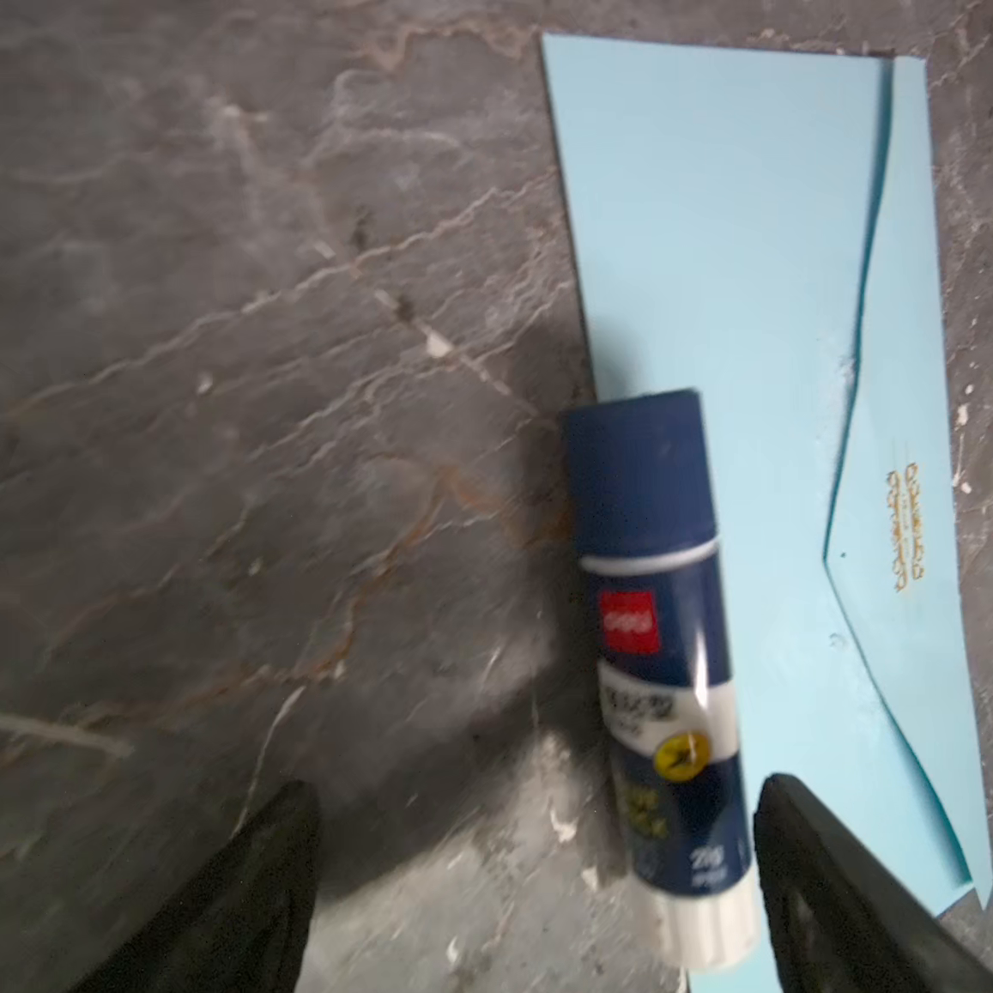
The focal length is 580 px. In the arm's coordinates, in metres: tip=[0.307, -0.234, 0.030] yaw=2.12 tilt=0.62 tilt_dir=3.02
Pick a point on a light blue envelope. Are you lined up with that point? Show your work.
Light blue envelope: at (744, 162)
Spot straight below the gripper: (496, 769)
Offset right in the image ~ 0.057 m
Offset up in the image ~ 0.120 m
Image right, in the arm's axes = (cos(yaw), sin(yaw)) = (cos(2.12), sin(2.12)) = (-0.522, 0.853)
Image up, in the arm's axes = (-sin(yaw), cos(yaw)) = (-0.853, -0.522)
Move = offset right * image right + offset up * image up = 0.057 * (-0.522, 0.853) + 0.120 * (-0.853, -0.522) = (-0.132, -0.014) m
New position = tip + move = (0.307, -0.234) + (-0.132, -0.014) = (0.175, -0.248) m
Distance to move = sqrt((-0.132)**2 + (-0.014)**2) = 0.133 m
Lined up (within 0.02 m)? 0.133 >= 0.02, so no
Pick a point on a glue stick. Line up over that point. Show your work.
Glue stick: at (710, 910)
Spot straight below the gripper: (496, 769)
Offset right in the image ~ 0.031 m
Offset up in the image ~ -0.019 m
Image right, in the arm's axes = (cos(yaw), sin(yaw)) = (cos(2.12), sin(2.12)) = (-0.522, 0.853)
Image up, in the arm's axes = (-sin(yaw), cos(yaw)) = (-0.853, -0.522)
Move = offset right * image right + offset up * image up = 0.031 * (-0.522, 0.853) + (-0.019) * (-0.853, -0.522) = (0.000, 0.036) m
New position = tip + move = (0.307, -0.234) + (0.000, 0.036) = (0.307, -0.198) m
Distance to move = sqrt(0.000**2 + 0.036**2) = 0.036 m
Lined up already (within 0.02 m)? 0.036 >= 0.02, so no
